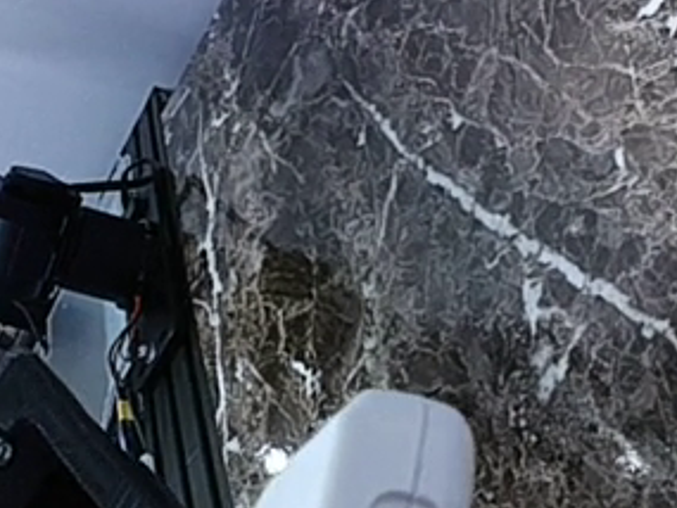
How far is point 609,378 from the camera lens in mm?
234

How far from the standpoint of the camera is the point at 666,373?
0.216 metres

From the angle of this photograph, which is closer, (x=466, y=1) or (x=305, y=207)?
(x=466, y=1)

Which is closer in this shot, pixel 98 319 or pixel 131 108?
pixel 98 319

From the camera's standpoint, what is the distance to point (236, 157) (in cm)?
52.3

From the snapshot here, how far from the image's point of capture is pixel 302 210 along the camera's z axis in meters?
0.423

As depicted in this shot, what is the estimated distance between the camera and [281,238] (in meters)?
0.438

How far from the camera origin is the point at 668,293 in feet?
0.733

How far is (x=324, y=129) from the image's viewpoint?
429 mm

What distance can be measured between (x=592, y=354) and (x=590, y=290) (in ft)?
0.069

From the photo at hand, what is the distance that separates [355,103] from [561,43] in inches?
5.56

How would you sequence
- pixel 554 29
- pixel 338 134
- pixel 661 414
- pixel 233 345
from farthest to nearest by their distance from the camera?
pixel 233 345, pixel 338 134, pixel 554 29, pixel 661 414

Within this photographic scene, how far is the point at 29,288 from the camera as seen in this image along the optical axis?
0.519 metres

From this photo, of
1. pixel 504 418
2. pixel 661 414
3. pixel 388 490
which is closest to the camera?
pixel 388 490

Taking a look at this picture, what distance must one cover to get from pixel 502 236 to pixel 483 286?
1.9 centimetres

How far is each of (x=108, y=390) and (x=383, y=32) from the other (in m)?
0.352

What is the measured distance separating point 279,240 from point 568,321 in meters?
0.214

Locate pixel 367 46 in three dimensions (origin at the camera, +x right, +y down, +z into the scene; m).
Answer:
(0.015, -0.107, 0.413)

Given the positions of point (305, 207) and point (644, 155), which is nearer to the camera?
point (644, 155)

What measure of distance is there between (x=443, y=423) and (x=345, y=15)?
39.8 cm

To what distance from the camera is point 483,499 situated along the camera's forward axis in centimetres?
26.2

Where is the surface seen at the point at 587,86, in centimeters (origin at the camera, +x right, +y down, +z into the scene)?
(8.7, -5.8, 27.2)

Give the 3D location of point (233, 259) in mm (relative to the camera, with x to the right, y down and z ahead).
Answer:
(-62, 4, 480)
